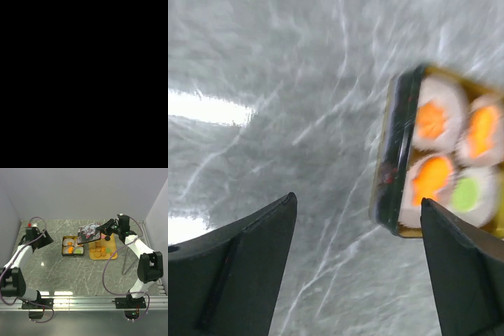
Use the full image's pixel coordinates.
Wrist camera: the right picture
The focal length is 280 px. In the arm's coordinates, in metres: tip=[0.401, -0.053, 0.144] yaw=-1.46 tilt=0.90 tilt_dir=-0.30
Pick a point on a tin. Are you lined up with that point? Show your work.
Tin: pixel (396, 154)
Going straight down, the gripper lands at: (302, 176)
Offset right in the image ≈ 0.083 m
Offset up in the image ≈ 0.022 m
Image right, in the arm's axes = (cos(yaw), sin(yaw)) = (cos(-1.46), sin(-1.46)) = (0.111, -0.994)
Image up, in the arm's axes = (-sin(yaw), cos(yaw)) = (0.994, 0.111)
Move = offset right × image right + offset up × image up = 0.083 × (0.111, -0.994) + 0.022 × (0.994, 0.111) = (0.031, -0.080) m
New position = tip + move = (0.401, -0.053) + (0.031, -0.080) = (0.432, -0.133) m
Length of the move = √(0.031² + (-0.080)²) = 0.086 m
Lined up (within 0.02 m)? 0.086 ≥ 0.02, so no
